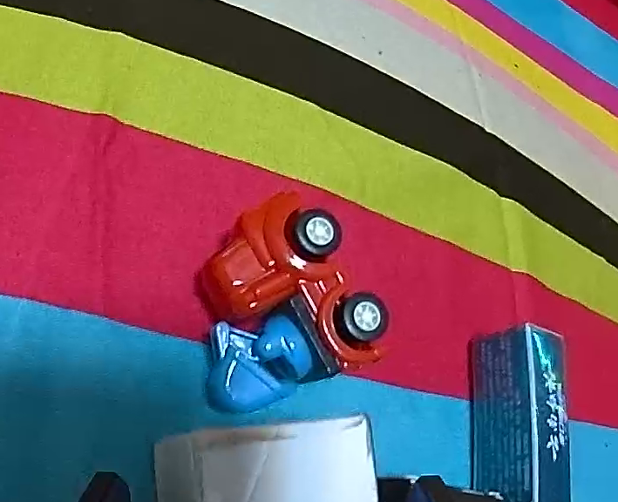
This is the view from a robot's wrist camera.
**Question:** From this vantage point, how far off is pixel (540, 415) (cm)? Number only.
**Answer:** 16.9

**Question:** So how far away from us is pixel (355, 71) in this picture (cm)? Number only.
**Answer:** 24.3

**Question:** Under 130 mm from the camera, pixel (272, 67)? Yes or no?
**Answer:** No.

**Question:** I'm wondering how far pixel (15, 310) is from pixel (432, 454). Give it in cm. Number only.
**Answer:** 14.4

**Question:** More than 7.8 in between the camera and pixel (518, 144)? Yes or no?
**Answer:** Yes.

